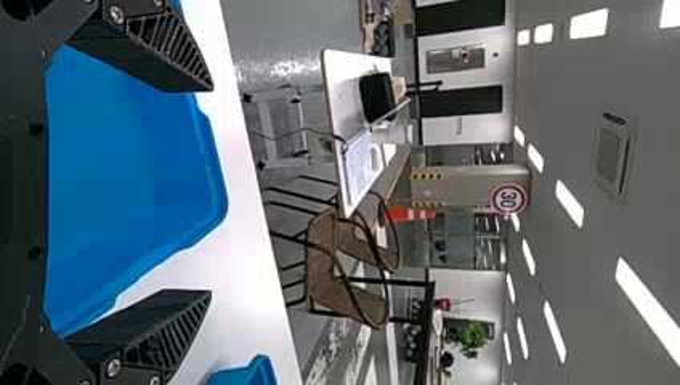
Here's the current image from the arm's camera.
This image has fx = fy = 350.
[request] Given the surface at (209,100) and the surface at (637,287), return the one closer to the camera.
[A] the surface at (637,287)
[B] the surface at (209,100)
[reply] B
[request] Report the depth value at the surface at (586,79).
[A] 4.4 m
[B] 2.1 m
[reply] A
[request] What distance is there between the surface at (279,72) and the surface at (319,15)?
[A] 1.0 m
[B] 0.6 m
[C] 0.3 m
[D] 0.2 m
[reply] A
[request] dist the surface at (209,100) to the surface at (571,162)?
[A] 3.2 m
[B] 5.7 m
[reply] B
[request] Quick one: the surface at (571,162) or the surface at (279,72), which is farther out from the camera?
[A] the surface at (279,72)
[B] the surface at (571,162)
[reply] B
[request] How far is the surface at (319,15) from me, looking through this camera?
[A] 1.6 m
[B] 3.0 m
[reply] B
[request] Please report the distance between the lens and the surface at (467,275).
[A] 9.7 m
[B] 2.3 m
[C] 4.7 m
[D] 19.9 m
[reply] A
